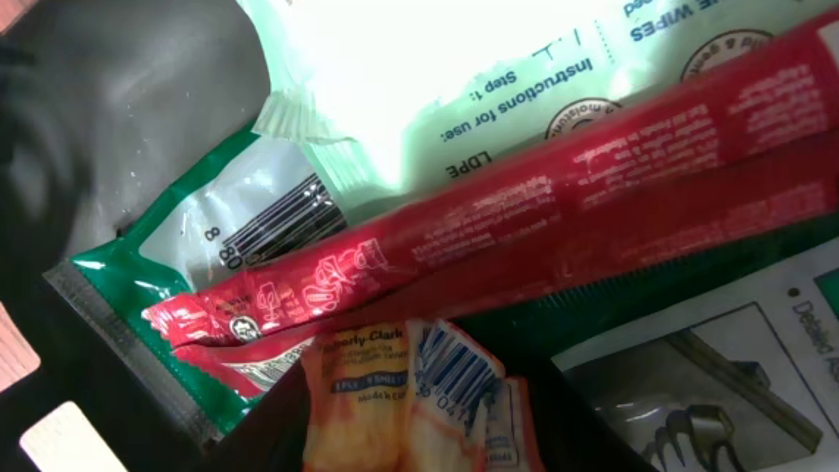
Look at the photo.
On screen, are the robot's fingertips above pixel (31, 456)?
Yes
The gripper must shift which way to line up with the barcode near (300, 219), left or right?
Left
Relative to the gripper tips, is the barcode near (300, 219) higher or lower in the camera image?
Higher
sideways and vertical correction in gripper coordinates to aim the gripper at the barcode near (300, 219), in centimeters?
Left 2.2 centimeters / up 2.7 centimeters
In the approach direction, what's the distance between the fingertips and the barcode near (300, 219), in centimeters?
1.5 centimeters
